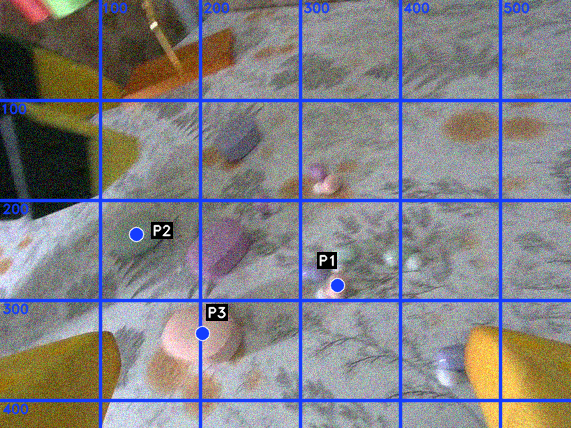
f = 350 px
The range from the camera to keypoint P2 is 35.2 centimetres.
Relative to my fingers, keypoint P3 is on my left.
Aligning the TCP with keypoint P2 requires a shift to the left.
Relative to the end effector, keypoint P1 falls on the right.
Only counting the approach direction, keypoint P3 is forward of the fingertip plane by 12.5 centimetres.
